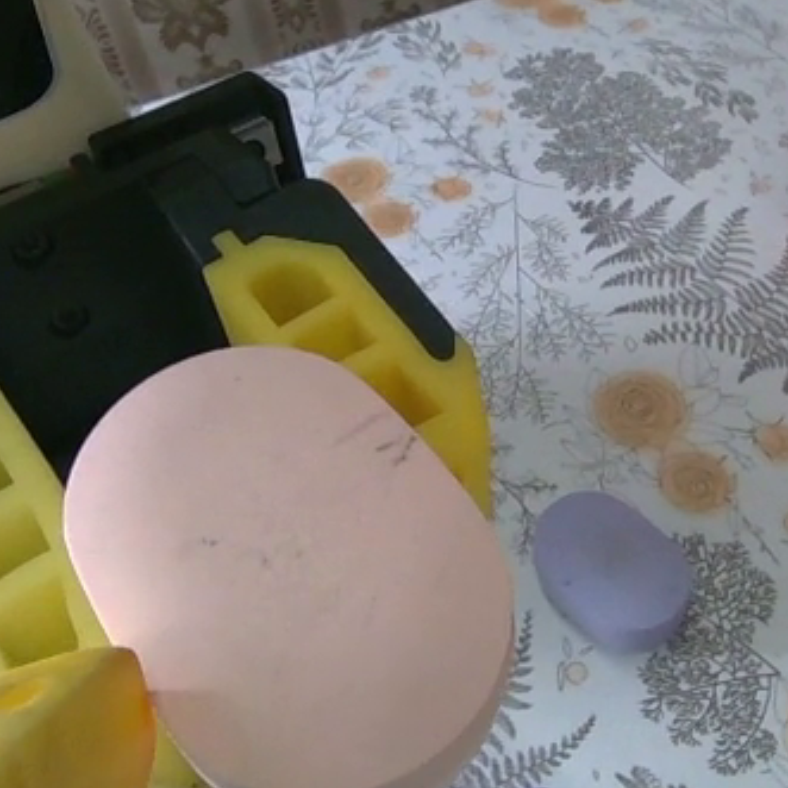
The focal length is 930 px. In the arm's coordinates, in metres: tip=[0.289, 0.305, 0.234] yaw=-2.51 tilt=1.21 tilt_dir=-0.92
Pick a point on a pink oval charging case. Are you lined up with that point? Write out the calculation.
Pink oval charging case: pixel (298, 577)
Where the gripper would land, going straight down: (520, 706)
Offset right in the image ≈ -0.023 m
Offset up in the image ≈ 0.012 m
Image right, in the arm's axes = (cos(yaw), sin(yaw)) = (cos(-2.51), sin(-2.51)) = (-0.807, -0.590)
Image up, in the arm's axes = (-sin(yaw), cos(yaw)) = (0.590, -0.807)
Move = offset right · image right + offset up · image up = -0.023 · (-0.807, -0.590) + 0.012 · (0.590, -0.807) = (0.026, 0.004) m
New position = tip + move = (0.289, 0.305) + (0.026, 0.004) = (0.315, 0.309) m
Distance to move = √(0.026² + 0.004²) = 0.026 m
Lined up (within 0.02 m)? 0.026 ≥ 0.02, so no
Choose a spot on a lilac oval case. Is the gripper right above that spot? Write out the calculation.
Lilac oval case: pixel (613, 570)
Where the gripper would land, going straight down: (520, 706)
Offset right in the image ≈ 0.025 m
Offset up in the image ≈ 0.123 m
Image right, in the arm's axes = (cos(yaw), sin(yaw)) = (cos(-2.51), sin(-2.51)) = (-0.807, -0.590)
Image up, in the arm's axes = (-sin(yaw), cos(yaw)) = (0.590, -0.807)
Move = offset right · image right + offset up · image up = 0.025 · (-0.807, -0.590) + 0.123 · (0.590, -0.807) = (0.052, -0.114) m
New position = tip + move = (0.289, 0.305) + (0.052, -0.114) = (0.341, 0.191) m
Distance to move = √(0.052² + (-0.114)²) = 0.125 m
Lined up (within 0.02 m)? 0.125 ≥ 0.02, so no
